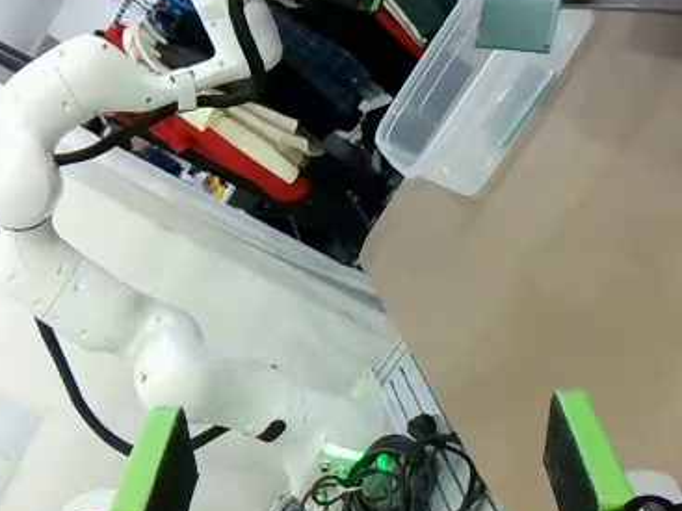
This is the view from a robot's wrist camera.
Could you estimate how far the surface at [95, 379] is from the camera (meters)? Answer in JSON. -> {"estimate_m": 2.023}
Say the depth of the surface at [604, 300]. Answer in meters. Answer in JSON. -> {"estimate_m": 0.566}
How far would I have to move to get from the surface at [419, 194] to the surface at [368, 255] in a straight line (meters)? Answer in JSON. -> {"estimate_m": 0.130}
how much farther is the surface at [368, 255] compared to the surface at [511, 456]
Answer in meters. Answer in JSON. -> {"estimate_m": 0.475}
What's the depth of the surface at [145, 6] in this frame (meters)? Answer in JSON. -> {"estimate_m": 1.935}
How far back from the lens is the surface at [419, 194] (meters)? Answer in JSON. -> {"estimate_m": 0.994}
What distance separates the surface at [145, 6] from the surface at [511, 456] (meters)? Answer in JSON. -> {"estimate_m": 1.830}
